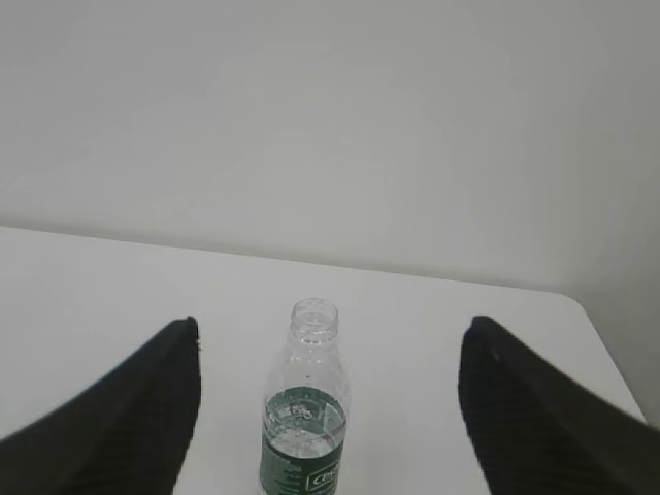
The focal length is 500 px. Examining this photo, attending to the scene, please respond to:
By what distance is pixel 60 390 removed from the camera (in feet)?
1.476

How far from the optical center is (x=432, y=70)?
537 mm

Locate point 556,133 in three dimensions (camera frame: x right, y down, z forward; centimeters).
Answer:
(24.8, -10.6, 56.3)

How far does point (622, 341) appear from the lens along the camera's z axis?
2.288 ft

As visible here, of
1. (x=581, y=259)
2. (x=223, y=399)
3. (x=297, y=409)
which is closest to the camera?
(x=297, y=409)

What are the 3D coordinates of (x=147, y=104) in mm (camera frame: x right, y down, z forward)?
(-210, -142, 580)

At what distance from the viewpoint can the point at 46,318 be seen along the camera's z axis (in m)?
0.526

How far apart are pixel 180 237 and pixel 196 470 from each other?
0.342m

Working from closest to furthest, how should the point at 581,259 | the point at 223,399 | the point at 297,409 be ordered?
the point at 297,409 < the point at 223,399 < the point at 581,259

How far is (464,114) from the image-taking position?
0.560m

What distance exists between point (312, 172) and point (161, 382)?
52.7cm

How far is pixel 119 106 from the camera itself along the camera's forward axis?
0.584 m

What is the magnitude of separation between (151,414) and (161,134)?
21.87 inches

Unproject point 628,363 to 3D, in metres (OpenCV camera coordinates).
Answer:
(0.414, 0.188, 0.713)

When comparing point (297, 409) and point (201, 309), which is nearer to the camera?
point (297, 409)

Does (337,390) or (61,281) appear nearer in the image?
(337,390)

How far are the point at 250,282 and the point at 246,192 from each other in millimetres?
112

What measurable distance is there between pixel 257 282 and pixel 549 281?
37.8 cm

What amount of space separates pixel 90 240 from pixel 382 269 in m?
0.379

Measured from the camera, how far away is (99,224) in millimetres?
670

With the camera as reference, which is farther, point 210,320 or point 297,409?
point 210,320

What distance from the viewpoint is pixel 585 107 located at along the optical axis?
1.790ft

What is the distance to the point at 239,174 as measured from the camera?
62.0 cm
